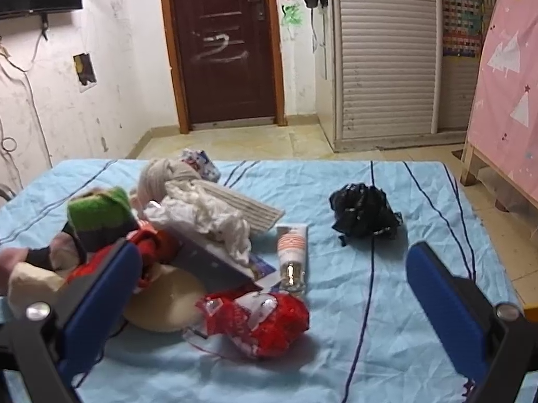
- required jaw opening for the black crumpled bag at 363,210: 5.1 cm
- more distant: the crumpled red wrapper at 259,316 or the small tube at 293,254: The small tube
